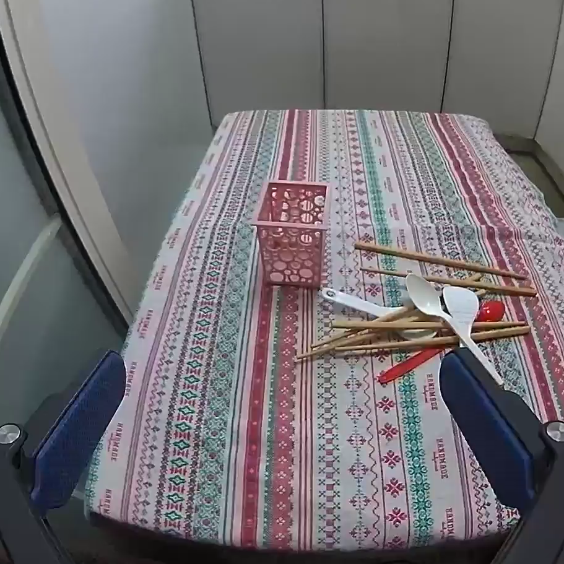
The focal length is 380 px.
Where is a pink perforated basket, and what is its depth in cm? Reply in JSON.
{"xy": [301, 254], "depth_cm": 41.4}
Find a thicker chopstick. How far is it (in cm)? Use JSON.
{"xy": [360, 246], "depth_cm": 49.2}
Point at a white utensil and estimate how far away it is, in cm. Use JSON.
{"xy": [335, 296], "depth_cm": 42.4}
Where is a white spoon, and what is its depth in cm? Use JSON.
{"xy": [463, 304], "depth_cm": 39.8}
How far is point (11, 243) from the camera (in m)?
0.307
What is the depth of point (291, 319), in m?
0.421
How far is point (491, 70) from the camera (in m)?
1.044
